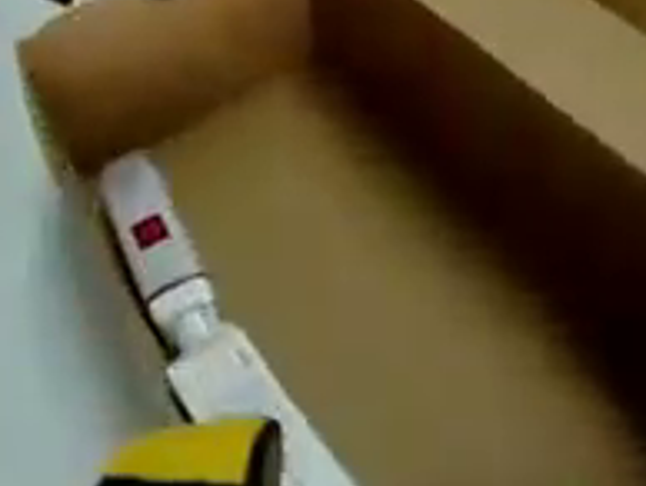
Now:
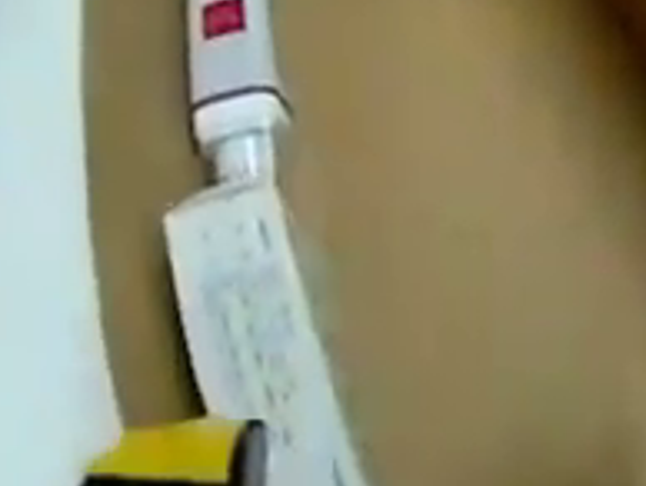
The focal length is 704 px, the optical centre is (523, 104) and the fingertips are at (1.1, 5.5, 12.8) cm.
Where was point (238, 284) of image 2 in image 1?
[236, 395]
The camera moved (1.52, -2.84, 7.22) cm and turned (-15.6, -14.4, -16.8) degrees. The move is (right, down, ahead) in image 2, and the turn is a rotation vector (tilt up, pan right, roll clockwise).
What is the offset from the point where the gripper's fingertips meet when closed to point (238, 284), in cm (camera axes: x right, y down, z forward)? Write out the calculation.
In image 1: (236, 395)
Lens distortion: too large to triangulate
Depth by eye ≈ 13.5 cm
Right of the camera ≈ -6.0 cm
Down from the camera ≈ 3.8 cm
From the fingertips = (right, down, depth) - fingertips = (-6.0, 3.8, 13.5) - (1.1, 5.5, 12.8) = (-7.1, -1.7, 0.7) cm
Is that point where the fingertips would close? no
